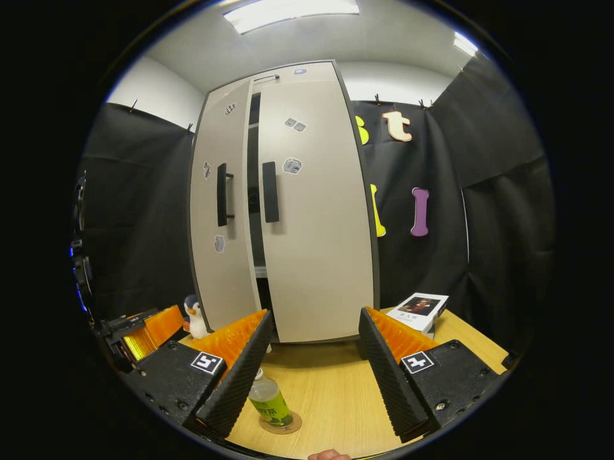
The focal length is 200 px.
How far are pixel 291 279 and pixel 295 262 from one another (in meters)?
0.036

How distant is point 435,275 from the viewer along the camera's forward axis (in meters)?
0.732

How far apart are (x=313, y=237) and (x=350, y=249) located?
69mm

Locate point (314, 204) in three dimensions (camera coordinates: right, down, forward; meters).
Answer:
(0.013, -0.050, 0.334)

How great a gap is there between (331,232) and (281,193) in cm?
11.8

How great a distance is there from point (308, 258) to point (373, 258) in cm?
11.6

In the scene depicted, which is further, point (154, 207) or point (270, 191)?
point (154, 207)

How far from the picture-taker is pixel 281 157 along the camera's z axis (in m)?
0.340

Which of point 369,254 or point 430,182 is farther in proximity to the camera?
point 430,182

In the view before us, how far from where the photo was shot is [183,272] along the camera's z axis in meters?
0.714

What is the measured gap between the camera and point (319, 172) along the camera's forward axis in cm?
33.7

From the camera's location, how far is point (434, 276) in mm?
733

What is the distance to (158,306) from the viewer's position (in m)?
0.615

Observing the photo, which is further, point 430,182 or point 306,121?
point 430,182

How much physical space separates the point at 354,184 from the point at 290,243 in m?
0.165

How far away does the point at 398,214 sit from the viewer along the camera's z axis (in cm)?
75.4

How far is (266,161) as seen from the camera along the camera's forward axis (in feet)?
1.120

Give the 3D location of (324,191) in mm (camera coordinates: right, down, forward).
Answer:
(30, -78, 335)

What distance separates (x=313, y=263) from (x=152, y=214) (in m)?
0.780

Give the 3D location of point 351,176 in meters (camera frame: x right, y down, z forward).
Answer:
(0.080, -0.114, 0.337)

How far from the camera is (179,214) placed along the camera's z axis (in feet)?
2.327
